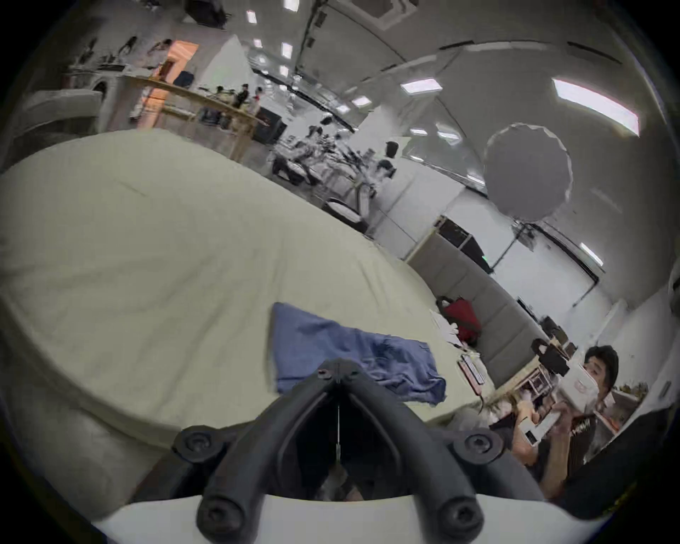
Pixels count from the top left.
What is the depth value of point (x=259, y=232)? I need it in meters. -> Looks like 0.496 m.
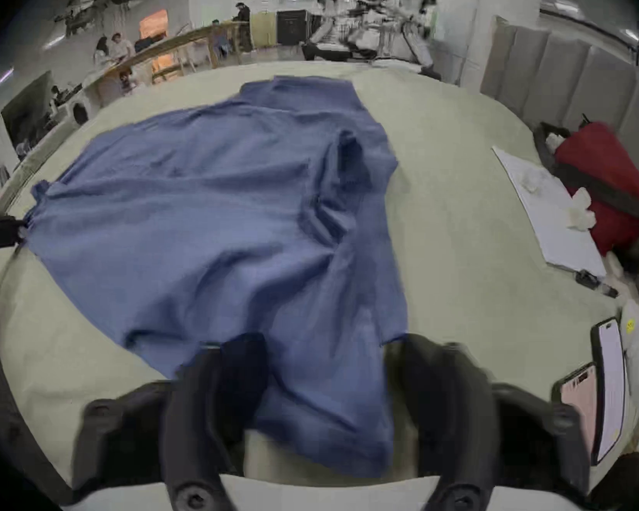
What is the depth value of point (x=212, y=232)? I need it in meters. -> Looks like 0.133 m.
